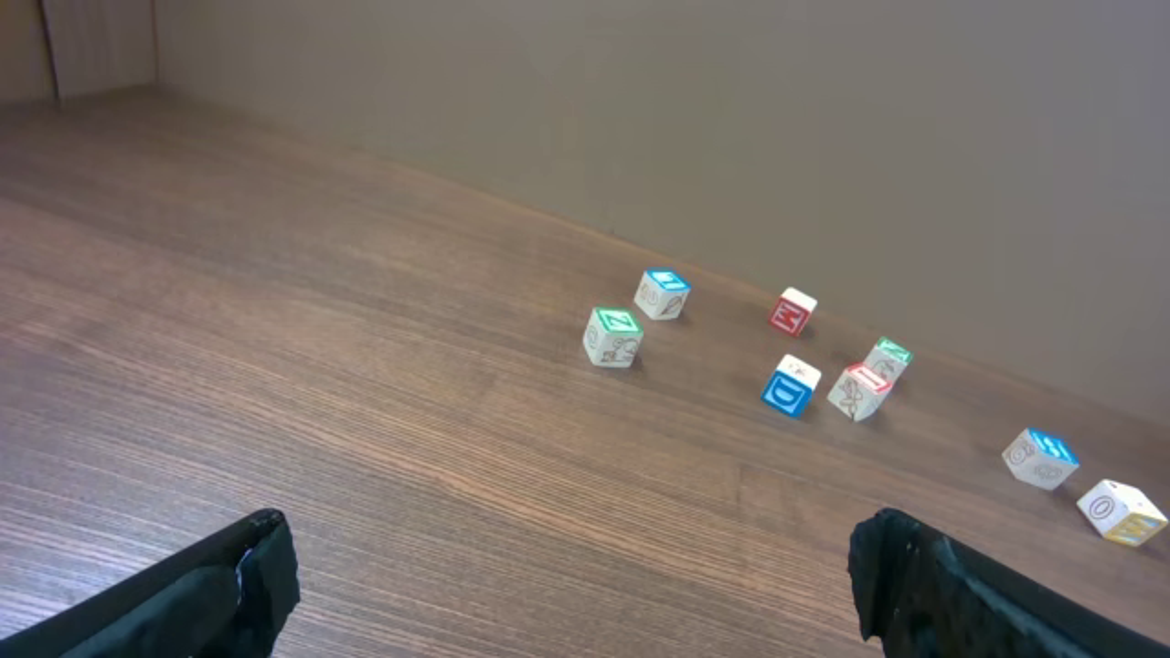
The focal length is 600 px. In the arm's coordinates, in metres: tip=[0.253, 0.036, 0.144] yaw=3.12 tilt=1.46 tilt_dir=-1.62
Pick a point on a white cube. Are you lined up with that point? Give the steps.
White cube: pixel (611, 339)
Going straight down, the gripper lands: below the picture
Error right in the picture ≈ 0.058 m
Error up in the picture ≈ 0.284 m
Picture right, in the arm's axes = (cos(yaw), sin(yaw)) = (cos(3.12), sin(3.12)) = (-1.000, 0.022)
Picture up, in the arm's axes = (-sin(yaw), cos(yaw)) = (-0.022, -1.000)
Move = error right · picture right + error up · picture up = 0.058 · (-1.000, 0.022) + 0.284 · (-0.022, -1.000) = (-0.064, -0.283) m
Goal = tip + move = (0.253, 0.036) + (-0.064, -0.283) = (0.189, -0.247) m
Length of the move = √((-0.064)² + (-0.283)²) = 0.290 m
Lined up (within 0.02 m)? 0.290 ≥ 0.02, so no
